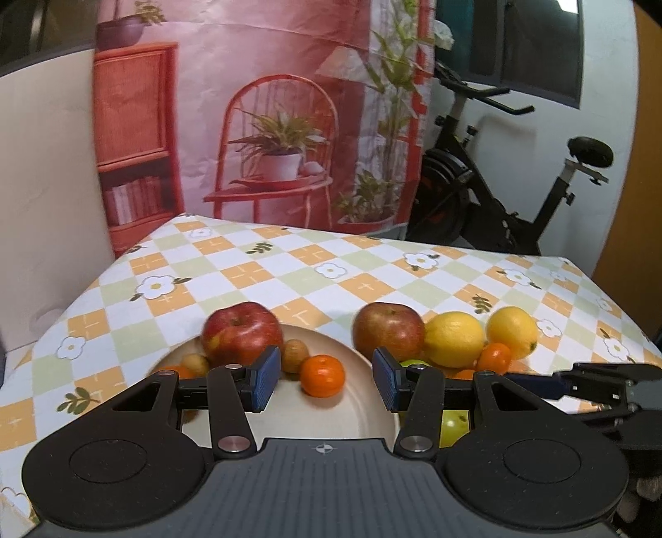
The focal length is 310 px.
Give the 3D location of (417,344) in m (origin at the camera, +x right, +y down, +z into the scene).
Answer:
(0.080, 0.056, 0.253)

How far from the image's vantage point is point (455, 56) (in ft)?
4.519

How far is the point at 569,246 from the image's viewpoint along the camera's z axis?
3.776 feet

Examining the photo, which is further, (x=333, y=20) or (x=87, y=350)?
(x=333, y=20)

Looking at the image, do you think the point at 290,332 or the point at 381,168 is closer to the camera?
the point at 290,332

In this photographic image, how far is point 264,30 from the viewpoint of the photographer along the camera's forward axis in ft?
2.096

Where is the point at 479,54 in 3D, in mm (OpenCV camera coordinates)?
(913, -1324, 1289)

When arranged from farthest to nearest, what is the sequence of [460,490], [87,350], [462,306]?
[462,306] → [87,350] → [460,490]

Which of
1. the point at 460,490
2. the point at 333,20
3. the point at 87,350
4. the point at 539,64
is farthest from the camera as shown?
the point at 539,64

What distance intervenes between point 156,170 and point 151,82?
230 millimetres

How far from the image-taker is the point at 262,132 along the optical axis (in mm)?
812

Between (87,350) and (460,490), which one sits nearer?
(460,490)

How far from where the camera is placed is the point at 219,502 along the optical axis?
1.66 inches

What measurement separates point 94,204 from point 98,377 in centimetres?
87.3

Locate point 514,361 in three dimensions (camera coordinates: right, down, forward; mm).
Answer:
(213, 92, 291)

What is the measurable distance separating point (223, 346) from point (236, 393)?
0.465ft

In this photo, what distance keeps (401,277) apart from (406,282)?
1.4 centimetres

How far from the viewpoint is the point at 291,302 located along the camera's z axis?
14.34 inches

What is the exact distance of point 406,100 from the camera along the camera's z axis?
1088 mm

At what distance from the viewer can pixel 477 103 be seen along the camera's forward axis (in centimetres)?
130.5

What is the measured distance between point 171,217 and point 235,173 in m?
0.223

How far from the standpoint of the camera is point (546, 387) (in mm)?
177

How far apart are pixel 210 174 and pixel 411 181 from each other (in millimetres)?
915
